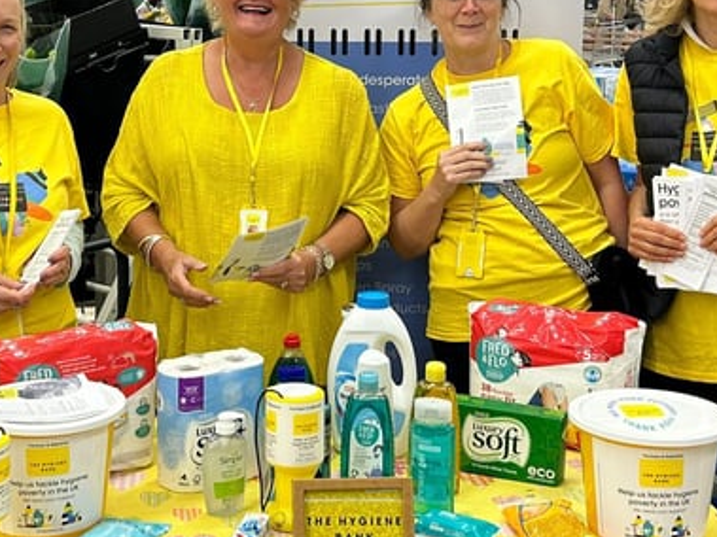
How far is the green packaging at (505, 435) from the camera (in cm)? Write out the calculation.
Edges: (459, 441), (564, 441)
True size: about 17.2 cm
Apparent size = 564 - 459 = 105 px
Focal length: about 1210 px
Depth = focal length * true size / apparent size = 1210 * 17.2 / 105 = 198.2 cm
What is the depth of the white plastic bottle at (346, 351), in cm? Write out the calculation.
Edges: (363, 290), (404, 456)
True size: about 28.3 cm
Apparent size = sqrt((404 - 363)^2 + (456 - 290)^2) = 171 px
Depth = focal length * true size / apparent size = 1210 * 28.3 / 171 = 200.3 cm
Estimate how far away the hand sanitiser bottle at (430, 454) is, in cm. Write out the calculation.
Edges: (433, 396), (433, 510)
True size: about 17.4 cm
Apparent size = 510 - 396 = 114 px
Depth = focal length * true size / apparent size = 1210 * 17.4 / 114 = 184.7 cm
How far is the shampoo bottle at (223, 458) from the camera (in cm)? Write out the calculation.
Edges: (226, 412), (224, 518)
True size: about 16.1 cm
Apparent size = sqrt((226 - 224)^2 + (518 - 412)^2) = 106 px
Depth = focal length * true size / apparent size = 1210 * 16.1 / 106 = 183.8 cm
